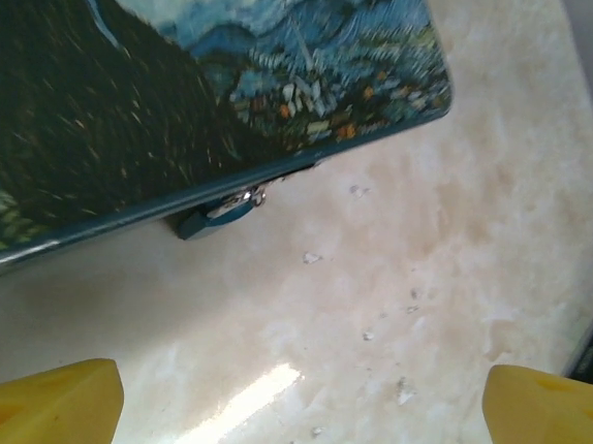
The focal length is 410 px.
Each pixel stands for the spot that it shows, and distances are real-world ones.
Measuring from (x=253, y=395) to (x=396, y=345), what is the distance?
0.304ft

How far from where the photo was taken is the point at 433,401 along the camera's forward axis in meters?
0.24

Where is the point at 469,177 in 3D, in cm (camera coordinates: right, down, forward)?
(12.7, -3.3, 29.8)

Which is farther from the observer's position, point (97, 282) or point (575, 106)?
point (575, 106)

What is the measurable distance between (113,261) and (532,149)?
0.37 meters

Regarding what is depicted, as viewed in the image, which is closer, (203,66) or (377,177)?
(203,66)

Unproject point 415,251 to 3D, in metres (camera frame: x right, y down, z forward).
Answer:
(0.073, 0.018, 0.249)

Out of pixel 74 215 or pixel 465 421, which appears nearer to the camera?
pixel 74 215

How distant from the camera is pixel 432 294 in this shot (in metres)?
0.25

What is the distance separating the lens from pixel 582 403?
0.231 feet

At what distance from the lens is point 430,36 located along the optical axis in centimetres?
15.8

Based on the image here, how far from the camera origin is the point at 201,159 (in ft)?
0.30

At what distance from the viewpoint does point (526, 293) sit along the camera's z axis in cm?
32.2

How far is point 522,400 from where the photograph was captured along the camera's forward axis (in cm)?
7.8

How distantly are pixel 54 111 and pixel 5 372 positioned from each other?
93 mm

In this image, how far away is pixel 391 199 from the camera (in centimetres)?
24.2

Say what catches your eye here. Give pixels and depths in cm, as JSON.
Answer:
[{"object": "padlock", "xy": [219, 214], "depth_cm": 14.1}]

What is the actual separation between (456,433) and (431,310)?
77mm
